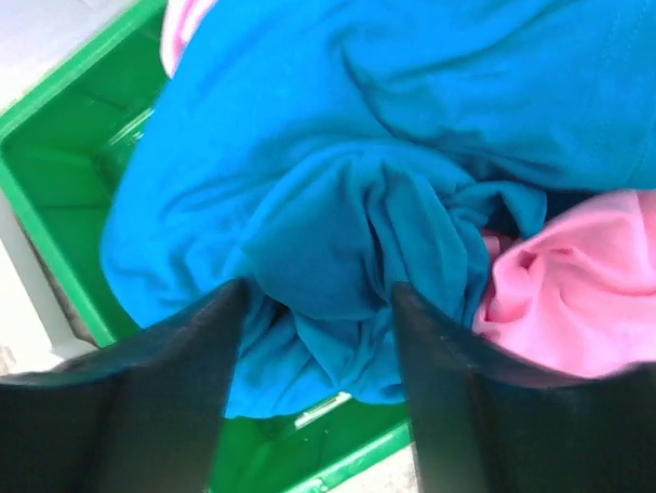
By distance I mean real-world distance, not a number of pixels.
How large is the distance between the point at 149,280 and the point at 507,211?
0.450 feet

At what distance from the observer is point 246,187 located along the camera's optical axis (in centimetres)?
14.9

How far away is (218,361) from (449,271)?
0.080 m

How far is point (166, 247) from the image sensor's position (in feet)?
0.511

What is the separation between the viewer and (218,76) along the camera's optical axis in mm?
158

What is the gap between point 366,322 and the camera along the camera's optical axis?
15.5cm

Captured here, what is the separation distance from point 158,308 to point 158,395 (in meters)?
0.090

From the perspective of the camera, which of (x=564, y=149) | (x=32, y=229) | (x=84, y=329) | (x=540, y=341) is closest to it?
(x=564, y=149)

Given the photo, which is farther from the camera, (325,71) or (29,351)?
(29,351)

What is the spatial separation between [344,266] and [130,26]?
15.8 centimetres

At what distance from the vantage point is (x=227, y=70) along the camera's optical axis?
6.20 inches

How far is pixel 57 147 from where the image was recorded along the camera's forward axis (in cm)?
24.1

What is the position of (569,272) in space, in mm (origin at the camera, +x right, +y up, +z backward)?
(89, -10, -155)

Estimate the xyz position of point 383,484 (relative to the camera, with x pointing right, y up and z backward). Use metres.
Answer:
(0.033, -0.144, -0.256)

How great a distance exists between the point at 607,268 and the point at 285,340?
0.404ft

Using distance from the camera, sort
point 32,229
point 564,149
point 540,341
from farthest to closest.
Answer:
point 32,229 > point 540,341 > point 564,149

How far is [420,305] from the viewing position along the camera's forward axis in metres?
0.117

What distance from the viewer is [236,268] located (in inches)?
5.66

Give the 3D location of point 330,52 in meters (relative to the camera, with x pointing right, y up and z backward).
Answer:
(0.001, 0.069, -0.150)

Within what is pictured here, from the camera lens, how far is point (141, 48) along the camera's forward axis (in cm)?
21.5

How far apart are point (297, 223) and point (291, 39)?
0.225ft

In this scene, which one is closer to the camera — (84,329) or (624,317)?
(624,317)

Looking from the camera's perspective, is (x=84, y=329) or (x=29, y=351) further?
(x=84, y=329)
